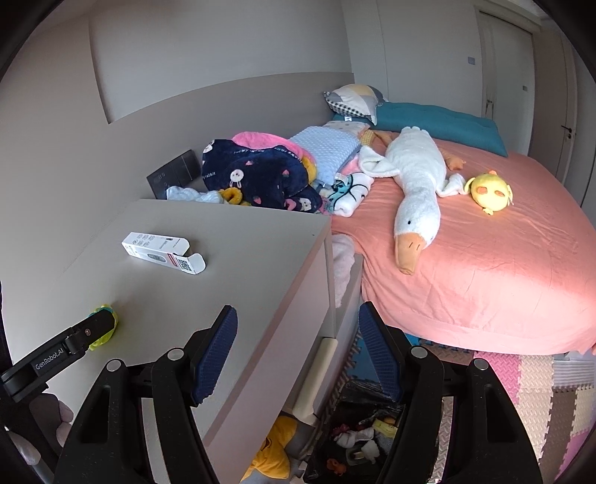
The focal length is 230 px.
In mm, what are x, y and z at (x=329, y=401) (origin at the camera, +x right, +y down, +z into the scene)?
(105, 512, 650)

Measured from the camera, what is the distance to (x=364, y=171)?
31.35 inches

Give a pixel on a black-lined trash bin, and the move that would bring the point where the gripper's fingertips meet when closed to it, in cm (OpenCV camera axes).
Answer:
[364, 439], offset (21.3, 56.9, 39.2)

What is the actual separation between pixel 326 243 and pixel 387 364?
21.3cm

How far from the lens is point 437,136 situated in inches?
49.24

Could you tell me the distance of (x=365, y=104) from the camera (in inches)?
53.01

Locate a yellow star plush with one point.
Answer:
(276, 451)

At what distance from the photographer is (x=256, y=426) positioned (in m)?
0.196

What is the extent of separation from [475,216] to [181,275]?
0.889 meters

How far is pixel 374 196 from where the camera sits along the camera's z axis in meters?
0.776

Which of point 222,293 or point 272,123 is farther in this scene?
point 272,123

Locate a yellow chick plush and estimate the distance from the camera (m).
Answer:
(489,192), 0.619 m

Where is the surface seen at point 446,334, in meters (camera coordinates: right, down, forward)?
(0.560, 0.316, 0.692)

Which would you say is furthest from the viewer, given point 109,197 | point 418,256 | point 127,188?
point 418,256

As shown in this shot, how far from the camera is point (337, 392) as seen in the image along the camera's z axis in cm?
71.5

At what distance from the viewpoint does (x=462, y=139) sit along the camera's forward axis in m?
1.165

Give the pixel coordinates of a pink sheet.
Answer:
(502, 279)

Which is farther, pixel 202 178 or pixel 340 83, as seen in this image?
pixel 340 83

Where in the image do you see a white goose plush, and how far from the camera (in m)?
(417, 186), 0.657 m

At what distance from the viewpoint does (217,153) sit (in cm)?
54.7

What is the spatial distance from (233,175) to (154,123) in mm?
277

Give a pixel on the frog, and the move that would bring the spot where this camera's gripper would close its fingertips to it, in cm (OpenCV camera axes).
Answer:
[111, 336], offset (-21.3, 6.1, 5.2)

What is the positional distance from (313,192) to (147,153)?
17.75 inches
